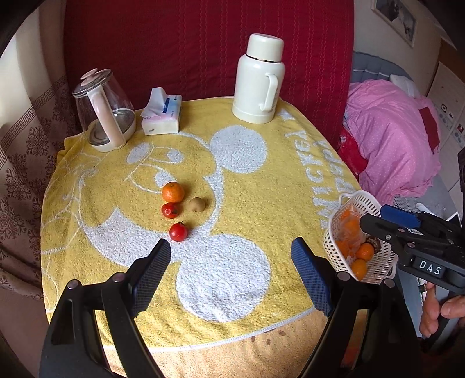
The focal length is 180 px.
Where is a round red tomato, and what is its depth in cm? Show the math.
Location: (178, 231)
Edge pixels: (170, 238), (185, 226)
Apparent span = √((185 - 170)² + (238 - 226)²) = 19 px
True span ≈ 3.1 cm
Distance from the camera = focal length × true span / apparent span = 180 × 3.1 / 19 = 29.4 cm
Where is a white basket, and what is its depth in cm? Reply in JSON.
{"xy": [365, 202], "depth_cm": 29.2}
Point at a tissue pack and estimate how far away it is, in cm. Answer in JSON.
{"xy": [160, 114], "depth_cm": 38.6}
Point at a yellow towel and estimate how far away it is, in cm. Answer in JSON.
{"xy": [270, 183], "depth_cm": 36.2}
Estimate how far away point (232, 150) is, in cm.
39.4
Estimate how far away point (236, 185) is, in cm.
35.3
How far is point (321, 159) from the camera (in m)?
0.412
